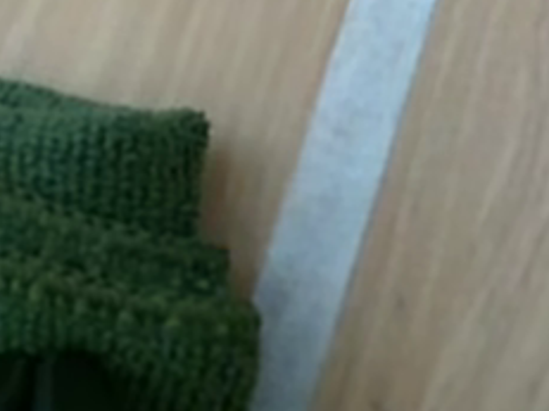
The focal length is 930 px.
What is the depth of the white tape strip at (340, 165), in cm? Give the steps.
Actual span ≈ 1.2 cm
Edge pixels: (300, 153), (382, 178)
Apparent span = sqrt((382 - 300)^2 + (178 - 153)^2) = 86 px
Distance = focal length * actual span / apparent span = 930 * 1.2 / 86 = 13.0 cm
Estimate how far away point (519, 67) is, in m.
0.127
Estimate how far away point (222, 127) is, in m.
0.138
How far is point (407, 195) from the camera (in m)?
0.127
